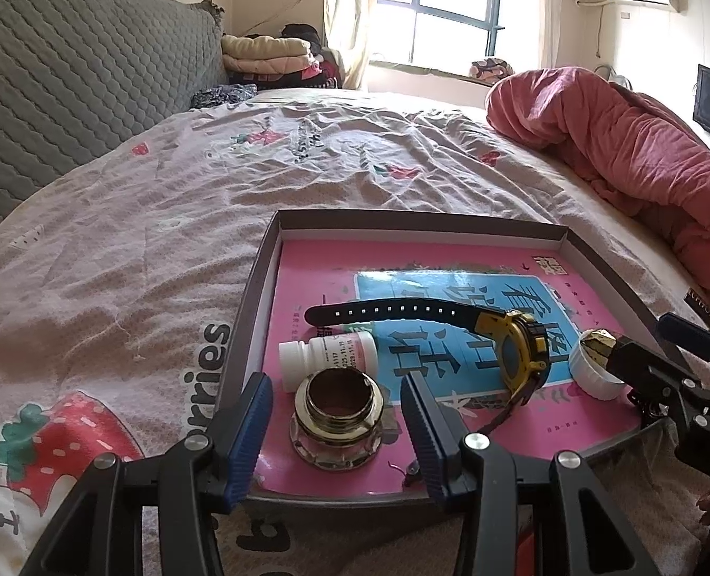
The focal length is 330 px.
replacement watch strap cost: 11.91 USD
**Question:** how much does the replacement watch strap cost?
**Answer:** 11.91 USD

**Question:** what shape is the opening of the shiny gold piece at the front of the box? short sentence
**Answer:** The opening is round.

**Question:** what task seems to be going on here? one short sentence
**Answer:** Robot grippers seem to be handling small items in a shallow box on a bed.

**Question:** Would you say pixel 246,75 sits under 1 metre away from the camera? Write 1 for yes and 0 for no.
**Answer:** 0

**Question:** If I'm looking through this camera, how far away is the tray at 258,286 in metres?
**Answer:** approximately 0.194 metres

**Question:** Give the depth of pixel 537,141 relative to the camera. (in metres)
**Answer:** approximately 0.788 metres

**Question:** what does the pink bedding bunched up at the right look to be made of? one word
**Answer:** Fabric

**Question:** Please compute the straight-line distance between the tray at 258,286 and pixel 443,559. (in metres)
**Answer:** approximately 0.180 metres

